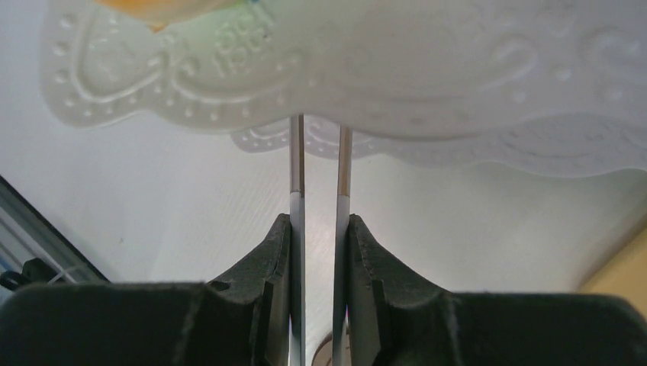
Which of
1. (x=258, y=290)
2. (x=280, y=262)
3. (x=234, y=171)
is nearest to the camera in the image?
(x=258, y=290)

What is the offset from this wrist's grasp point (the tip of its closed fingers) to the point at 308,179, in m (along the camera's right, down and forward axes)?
(-0.010, -0.019, 0.068)

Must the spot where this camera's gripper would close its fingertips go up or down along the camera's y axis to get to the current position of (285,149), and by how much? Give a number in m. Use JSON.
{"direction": "up", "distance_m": 0.039}

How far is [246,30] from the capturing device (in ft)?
0.221

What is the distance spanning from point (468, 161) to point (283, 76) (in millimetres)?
144

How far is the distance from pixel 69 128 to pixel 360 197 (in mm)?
270

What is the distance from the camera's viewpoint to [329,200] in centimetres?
21.5

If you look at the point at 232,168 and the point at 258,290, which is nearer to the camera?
the point at 258,290

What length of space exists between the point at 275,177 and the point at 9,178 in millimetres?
313

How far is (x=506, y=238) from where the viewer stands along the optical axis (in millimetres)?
182

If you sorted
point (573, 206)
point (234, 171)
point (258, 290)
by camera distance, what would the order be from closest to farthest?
point (258, 290), point (573, 206), point (234, 171)

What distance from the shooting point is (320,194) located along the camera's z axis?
21.7 centimetres

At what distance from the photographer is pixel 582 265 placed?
171mm

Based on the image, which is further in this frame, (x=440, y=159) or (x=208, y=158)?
(x=208, y=158)

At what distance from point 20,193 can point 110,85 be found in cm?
36.2

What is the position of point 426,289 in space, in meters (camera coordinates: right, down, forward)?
(0.022, 0.023, 0.072)

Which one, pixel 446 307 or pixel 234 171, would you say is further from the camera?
pixel 234 171

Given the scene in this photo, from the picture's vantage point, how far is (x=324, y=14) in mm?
61

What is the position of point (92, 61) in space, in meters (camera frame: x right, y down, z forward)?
(-0.060, -0.031, 0.083)

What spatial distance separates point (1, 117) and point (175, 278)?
246mm

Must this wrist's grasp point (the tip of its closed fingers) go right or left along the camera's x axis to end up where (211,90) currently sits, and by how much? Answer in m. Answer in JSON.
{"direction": "left", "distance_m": 0.024}

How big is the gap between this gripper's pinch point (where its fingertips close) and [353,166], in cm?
6.5

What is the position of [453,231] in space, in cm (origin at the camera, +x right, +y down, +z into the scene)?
(7.4, 2.8, 19.1)

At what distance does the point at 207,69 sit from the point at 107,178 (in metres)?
0.272

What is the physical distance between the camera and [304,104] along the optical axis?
0.065 meters

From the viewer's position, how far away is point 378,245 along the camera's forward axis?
105mm

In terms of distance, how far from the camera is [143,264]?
289mm
